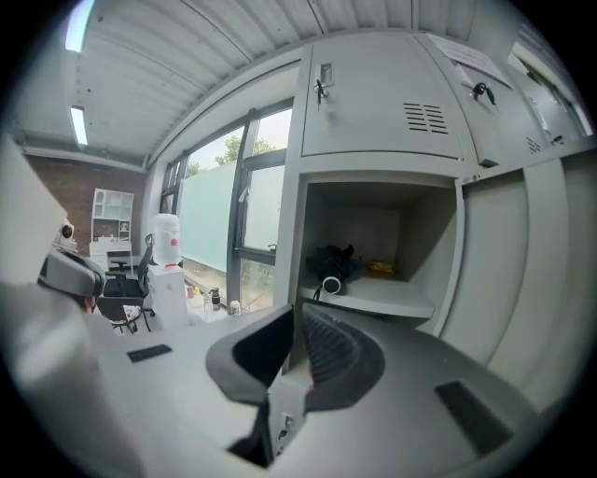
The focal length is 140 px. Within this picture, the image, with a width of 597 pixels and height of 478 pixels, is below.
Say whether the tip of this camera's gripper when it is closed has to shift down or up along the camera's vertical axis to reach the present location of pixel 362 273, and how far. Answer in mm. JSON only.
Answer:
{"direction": "down", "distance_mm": 68}

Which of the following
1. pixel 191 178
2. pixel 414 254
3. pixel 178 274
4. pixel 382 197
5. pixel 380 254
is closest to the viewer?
pixel 414 254

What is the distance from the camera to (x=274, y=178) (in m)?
1.104

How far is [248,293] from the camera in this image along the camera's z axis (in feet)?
4.413

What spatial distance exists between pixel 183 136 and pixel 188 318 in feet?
8.127

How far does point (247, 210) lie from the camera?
1.244m

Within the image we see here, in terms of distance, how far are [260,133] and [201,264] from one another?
5.587 feet

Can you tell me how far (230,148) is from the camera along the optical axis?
1367 millimetres

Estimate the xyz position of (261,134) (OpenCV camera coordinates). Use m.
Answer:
(-0.367, -1.024, 1.228)

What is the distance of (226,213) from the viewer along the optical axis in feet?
4.371

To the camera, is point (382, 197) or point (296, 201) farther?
point (382, 197)

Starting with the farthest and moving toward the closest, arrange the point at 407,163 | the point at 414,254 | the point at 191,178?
1. the point at 191,178
2. the point at 414,254
3. the point at 407,163

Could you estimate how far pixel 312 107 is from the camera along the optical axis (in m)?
0.208

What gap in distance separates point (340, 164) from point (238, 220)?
123.2 cm

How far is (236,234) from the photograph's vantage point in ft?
4.170

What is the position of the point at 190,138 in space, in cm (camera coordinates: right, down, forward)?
(-164.9, -150.0, 159.8)

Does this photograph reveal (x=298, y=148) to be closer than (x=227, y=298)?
Yes

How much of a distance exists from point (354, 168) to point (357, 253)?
43.7cm

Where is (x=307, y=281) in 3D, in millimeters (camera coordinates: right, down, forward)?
(21, 101, 305)

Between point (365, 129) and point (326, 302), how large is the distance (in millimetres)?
304

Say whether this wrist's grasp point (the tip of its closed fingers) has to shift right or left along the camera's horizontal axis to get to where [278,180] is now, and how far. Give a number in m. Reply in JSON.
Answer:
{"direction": "left", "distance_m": 0.149}

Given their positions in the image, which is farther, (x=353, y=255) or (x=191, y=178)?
(x=191, y=178)

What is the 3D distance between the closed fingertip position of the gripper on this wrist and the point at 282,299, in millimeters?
136

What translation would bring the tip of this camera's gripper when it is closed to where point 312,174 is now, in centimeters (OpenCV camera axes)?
(3.0, -15.2, 10.8)

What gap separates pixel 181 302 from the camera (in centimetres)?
104.4

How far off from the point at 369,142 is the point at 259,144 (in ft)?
4.581

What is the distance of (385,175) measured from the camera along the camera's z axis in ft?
0.575
